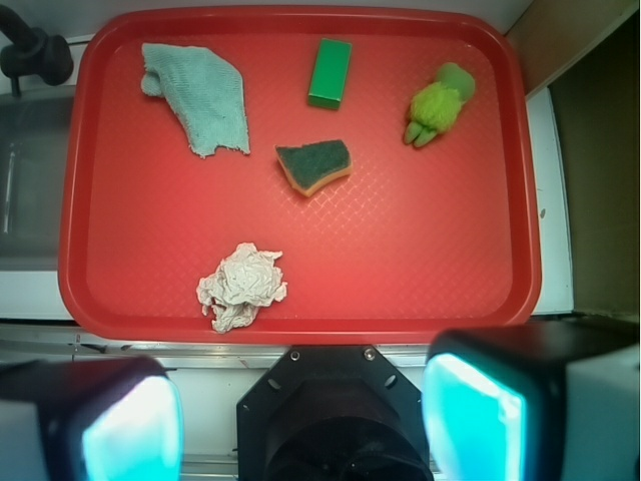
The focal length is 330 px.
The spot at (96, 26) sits 28.1 cm from the camera.
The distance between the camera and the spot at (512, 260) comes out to 28.0 cm.
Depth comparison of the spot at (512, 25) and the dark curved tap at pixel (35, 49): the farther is the spot at (512, 25).
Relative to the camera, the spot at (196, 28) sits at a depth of 28.0 cm.
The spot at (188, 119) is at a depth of 26.6 cm.
